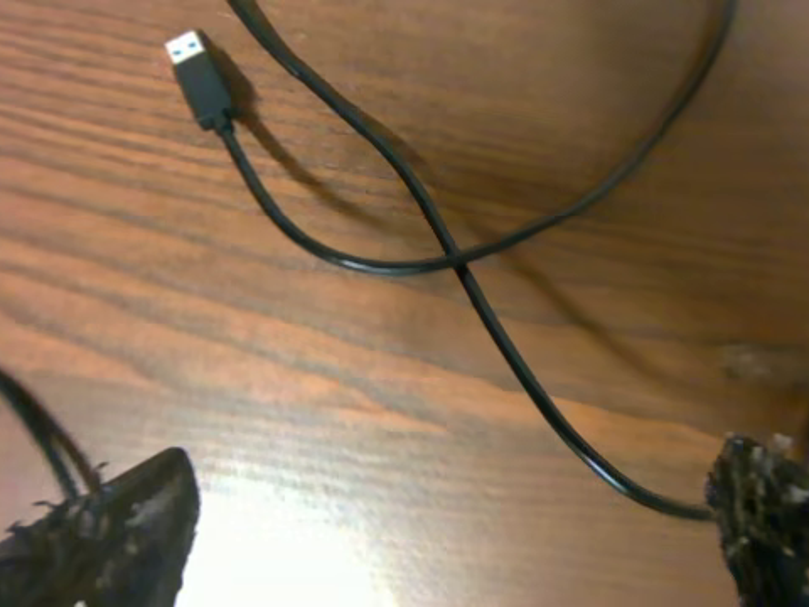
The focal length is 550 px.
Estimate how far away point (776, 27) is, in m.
0.215
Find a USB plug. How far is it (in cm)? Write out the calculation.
Location: (201, 81)
Edge pixels: (182, 91), (220, 74)
Apparent span = √((220 - 182)² + (91 - 74)²) = 42 px
Actual span ≈ 1.5 cm
Distance from the camera = focal length · actual span / apparent span = 550 · 1.5 / 42 = 19.6 cm
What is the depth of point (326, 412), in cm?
20.0
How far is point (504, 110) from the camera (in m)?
0.208
